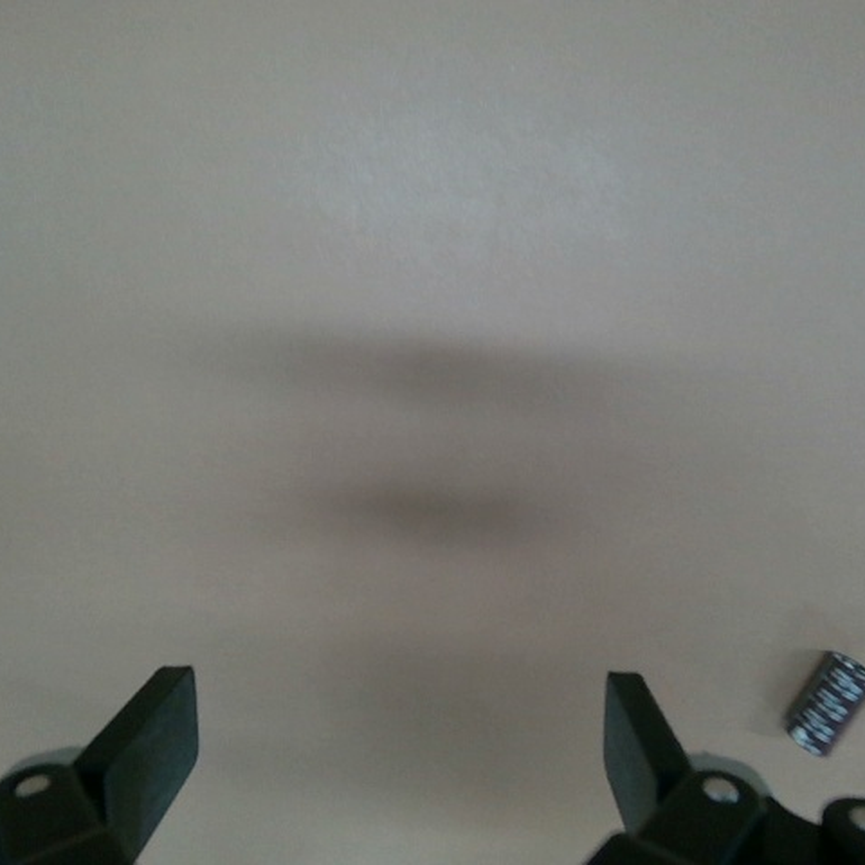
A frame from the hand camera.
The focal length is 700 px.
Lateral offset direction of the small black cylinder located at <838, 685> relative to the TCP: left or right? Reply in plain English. The small black cylinder located at <838, 685>? right.
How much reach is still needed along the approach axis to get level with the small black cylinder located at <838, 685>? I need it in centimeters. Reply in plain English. 26.0 cm or so.
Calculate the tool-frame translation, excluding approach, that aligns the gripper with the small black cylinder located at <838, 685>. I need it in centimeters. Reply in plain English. Go 25.8 cm right and 13.1 cm down.
